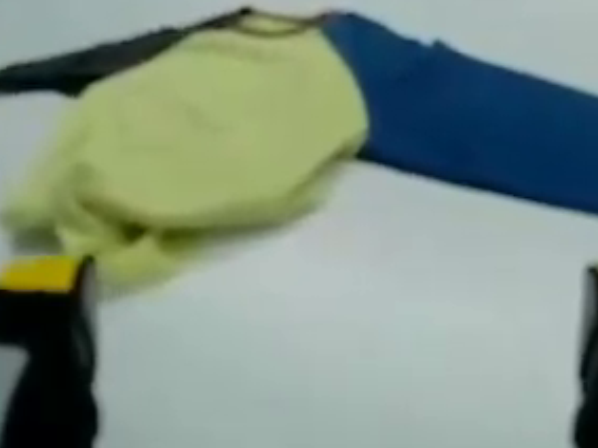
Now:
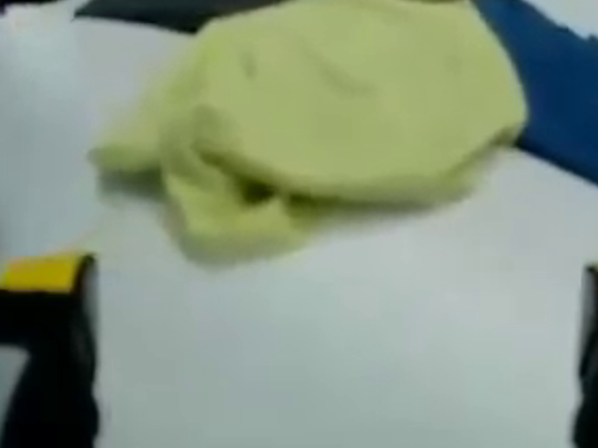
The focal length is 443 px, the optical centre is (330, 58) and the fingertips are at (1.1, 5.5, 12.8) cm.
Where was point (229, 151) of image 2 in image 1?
[101, 199]
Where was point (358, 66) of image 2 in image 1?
[218, 106]
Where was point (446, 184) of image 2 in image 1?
[294, 202]
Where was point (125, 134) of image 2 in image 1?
[24, 195]
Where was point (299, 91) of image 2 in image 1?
[166, 138]
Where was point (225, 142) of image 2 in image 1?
[96, 192]
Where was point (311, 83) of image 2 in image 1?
[177, 127]
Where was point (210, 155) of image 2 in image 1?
[88, 205]
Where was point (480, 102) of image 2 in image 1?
[325, 122]
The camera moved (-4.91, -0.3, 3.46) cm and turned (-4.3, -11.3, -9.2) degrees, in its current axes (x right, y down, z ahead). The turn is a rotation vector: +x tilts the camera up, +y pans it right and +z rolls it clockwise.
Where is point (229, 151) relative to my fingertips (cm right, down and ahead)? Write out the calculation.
Match in image 1: (101, 199)
Lens distortion: too large to triangulate
Depth ≈ 25.1 cm
Right of the camera ≈ -5.9 cm
Down from the camera ≈ 5.4 cm
From the fingertips = (right, down, depth) − fingertips = (-5.9, 5.4, 25.1) − (1.1, 5.5, 12.8) = (-7.0, -0.1, 12.3) cm
Is that point where the fingertips would close? no
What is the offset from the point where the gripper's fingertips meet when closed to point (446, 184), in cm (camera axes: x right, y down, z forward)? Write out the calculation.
Match in image 1: (294, 202)
Lens distortion: too large to triangulate
Depth ≈ 24.6 cm
Right of the camera ≈ 6.8 cm
Down from the camera ≈ 7.4 cm
From the fingertips = (right, down, depth) − fingertips = (6.8, 7.4, 24.6) − (1.1, 5.5, 12.8) = (5.7, 1.9, 11.8) cm
Is that point where the fingertips would close? no
